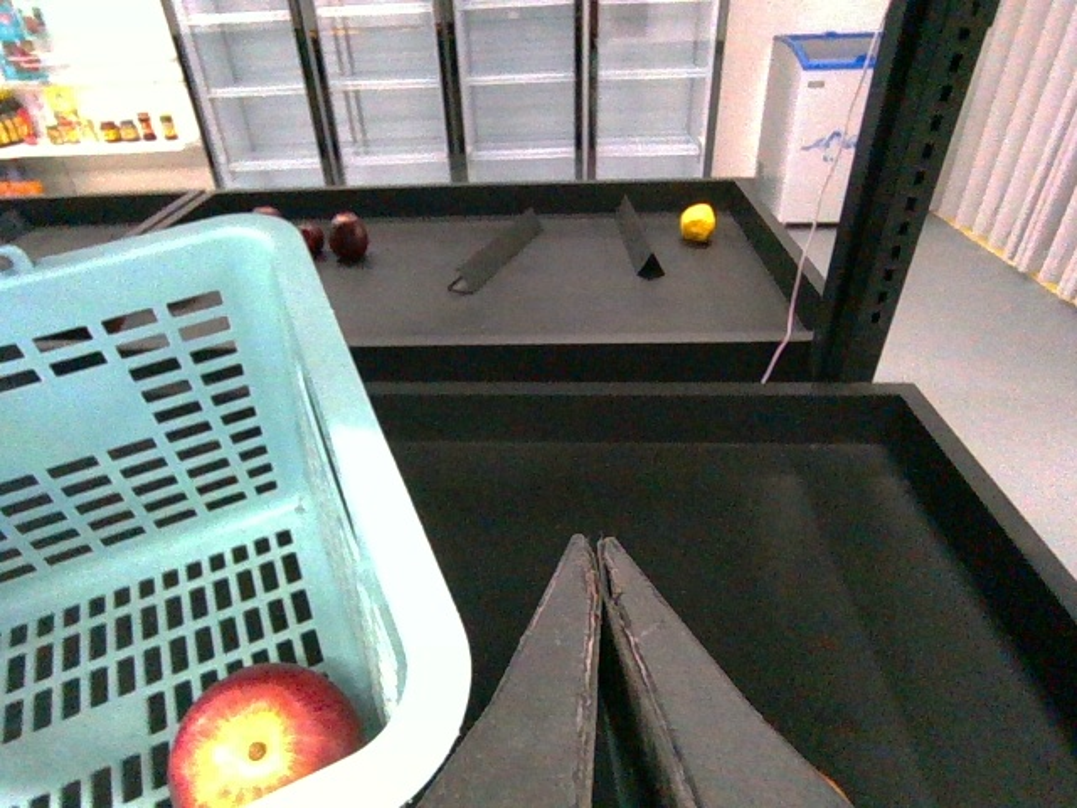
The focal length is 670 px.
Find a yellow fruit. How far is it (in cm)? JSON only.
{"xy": [697, 221], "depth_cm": 129.9}
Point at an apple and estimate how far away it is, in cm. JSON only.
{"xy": [256, 734], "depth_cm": 27.1}
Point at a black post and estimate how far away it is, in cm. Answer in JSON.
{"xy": [884, 187], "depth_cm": 66.7}
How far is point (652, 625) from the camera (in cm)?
7.8
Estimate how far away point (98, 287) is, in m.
0.31
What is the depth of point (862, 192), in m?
0.69
